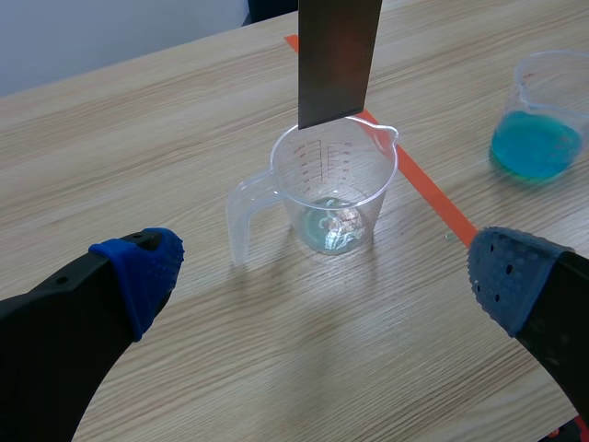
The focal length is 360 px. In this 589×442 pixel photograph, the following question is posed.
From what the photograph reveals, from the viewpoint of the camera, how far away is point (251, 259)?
12.74 inches

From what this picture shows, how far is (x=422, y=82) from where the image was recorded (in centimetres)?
44.5

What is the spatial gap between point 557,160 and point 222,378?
34.5 centimetres

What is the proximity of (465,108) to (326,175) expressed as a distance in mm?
206

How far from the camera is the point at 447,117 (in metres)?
0.408

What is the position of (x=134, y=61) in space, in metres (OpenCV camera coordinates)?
(-0.233, -0.239, 0.512)

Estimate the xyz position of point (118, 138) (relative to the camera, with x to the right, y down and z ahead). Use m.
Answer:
(-0.212, -0.105, 0.423)

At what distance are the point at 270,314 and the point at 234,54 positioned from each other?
38.2 centimetres

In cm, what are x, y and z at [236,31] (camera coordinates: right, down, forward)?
(-9.1, -29.4, 53.7)

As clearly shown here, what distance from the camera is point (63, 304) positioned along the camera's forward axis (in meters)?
0.070

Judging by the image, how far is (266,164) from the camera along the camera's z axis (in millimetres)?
386

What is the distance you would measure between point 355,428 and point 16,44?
2.926 feet

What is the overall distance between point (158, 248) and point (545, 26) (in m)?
0.623

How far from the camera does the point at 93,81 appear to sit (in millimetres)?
490

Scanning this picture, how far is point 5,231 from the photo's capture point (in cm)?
35.8

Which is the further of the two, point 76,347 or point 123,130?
point 123,130

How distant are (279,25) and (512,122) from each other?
371mm

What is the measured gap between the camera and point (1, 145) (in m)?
0.429

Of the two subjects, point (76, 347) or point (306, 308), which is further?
point (306, 308)

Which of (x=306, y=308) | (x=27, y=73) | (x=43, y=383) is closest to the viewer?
(x=43, y=383)

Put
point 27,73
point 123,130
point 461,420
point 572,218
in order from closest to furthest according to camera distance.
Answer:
point 461,420, point 572,218, point 123,130, point 27,73

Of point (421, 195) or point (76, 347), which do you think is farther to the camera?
point (421, 195)

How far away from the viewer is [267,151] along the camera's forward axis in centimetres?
39.6
